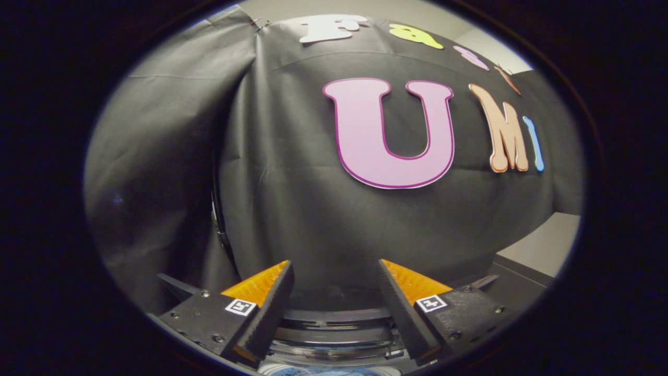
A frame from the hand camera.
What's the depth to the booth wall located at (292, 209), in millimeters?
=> about 366 millimeters
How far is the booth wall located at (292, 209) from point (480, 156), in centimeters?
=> about 48.9 centimeters
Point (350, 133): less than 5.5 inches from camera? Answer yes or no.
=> no
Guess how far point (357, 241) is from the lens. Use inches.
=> about 14.5 inches
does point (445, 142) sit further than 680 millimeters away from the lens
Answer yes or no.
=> no
